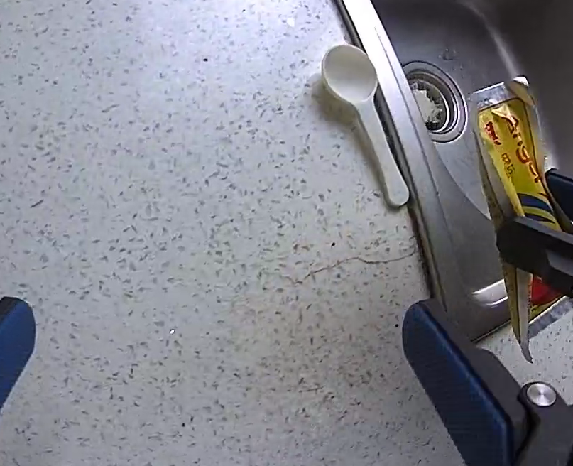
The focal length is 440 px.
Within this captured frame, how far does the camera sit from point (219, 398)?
0.547ft

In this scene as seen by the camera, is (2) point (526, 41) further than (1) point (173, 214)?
Yes

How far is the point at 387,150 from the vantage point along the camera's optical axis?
0.202 meters

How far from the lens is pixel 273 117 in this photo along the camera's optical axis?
0.193 meters

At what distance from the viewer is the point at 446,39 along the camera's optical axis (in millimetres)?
498

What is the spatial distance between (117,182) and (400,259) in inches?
5.17

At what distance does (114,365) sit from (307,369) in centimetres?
7.9

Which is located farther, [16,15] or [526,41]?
[526,41]

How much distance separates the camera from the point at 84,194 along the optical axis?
0.532 ft

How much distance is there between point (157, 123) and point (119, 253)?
0.190 feet

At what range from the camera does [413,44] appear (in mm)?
480

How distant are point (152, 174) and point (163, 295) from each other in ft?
0.164

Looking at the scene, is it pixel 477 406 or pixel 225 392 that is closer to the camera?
pixel 477 406

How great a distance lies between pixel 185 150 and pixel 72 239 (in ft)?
0.199

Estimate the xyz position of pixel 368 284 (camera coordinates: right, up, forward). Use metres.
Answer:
(0.037, -0.024, 0.193)

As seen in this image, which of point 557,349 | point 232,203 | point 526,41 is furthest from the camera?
point 526,41

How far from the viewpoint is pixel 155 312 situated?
164 millimetres

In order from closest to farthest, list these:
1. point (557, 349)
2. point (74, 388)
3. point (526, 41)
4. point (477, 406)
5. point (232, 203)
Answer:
point (477, 406) → point (74, 388) → point (232, 203) → point (557, 349) → point (526, 41)

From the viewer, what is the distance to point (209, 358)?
0.550 feet

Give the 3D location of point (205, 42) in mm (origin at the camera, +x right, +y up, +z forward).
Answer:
(-37, 90, 189)

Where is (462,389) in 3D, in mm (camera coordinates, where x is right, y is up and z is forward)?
(39, -35, 86)

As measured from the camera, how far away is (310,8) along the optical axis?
211 millimetres

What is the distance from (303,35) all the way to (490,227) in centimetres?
14.7
